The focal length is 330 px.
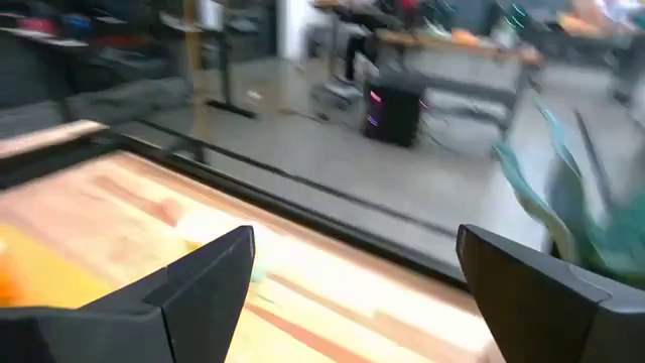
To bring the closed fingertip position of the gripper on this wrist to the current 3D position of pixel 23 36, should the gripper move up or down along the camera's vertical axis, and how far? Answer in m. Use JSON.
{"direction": "up", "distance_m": 0.797}

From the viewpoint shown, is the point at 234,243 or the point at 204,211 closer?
the point at 234,243

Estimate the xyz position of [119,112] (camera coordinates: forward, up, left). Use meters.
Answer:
(2.790, 0.596, 1.809)

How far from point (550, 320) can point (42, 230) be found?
1.636ft

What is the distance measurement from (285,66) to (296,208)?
4652 mm

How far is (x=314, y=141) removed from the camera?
269.1 centimetres

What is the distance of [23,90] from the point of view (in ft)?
8.336

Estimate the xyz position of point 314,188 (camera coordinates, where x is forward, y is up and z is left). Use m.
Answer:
(2.079, -0.041, 0.088)

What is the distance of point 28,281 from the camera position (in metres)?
0.310

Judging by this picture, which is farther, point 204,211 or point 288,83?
point 288,83

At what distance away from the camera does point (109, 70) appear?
2.936m

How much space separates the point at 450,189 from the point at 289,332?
2151 millimetres

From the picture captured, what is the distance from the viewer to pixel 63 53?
169.4cm

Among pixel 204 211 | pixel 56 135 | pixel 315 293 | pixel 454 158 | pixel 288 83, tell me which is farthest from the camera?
pixel 288 83

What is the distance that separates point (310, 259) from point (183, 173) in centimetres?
27.0

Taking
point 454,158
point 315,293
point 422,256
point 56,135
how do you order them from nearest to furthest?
point 315,293 → point 422,256 → point 56,135 → point 454,158

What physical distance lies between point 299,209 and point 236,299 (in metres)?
0.362

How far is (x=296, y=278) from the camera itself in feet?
1.155

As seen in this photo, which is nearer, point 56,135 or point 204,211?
point 204,211

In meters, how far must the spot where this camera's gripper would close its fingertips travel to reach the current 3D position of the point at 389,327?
0.237

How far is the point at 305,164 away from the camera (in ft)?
7.641

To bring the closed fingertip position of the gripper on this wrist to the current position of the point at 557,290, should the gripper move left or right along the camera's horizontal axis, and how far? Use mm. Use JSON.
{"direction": "right", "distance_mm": 36}

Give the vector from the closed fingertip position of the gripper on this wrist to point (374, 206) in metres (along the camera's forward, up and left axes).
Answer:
(1.847, -0.129, -0.262)

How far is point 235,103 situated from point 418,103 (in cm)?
184.4

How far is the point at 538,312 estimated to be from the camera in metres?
0.070

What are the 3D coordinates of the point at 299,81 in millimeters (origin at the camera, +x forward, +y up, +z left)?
(4235, 1304, 377)

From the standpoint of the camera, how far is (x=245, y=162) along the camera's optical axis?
229.0 centimetres
